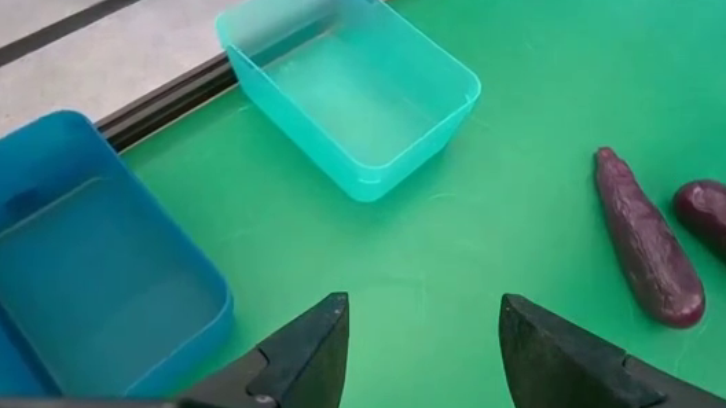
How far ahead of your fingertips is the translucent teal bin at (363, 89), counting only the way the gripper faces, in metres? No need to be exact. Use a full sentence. To be level with the translucent teal bin at (363, 89), the gripper must still advance 0.32 metres.
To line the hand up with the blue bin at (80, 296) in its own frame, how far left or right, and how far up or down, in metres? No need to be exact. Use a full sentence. Aligning the claw with the blue bin at (80, 296) in the gripper's frame takes 0.21 metres to the left and 0.08 metres down.
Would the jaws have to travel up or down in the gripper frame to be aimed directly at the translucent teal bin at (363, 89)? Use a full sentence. To aim directly at the translucent teal bin at (363, 89), the end effector must shift, in its own frame, up.
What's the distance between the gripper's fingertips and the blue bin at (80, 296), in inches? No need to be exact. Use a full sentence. The separation between the fingertips and the blue bin at (80, 296) measures 11 inches.
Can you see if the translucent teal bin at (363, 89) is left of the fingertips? yes
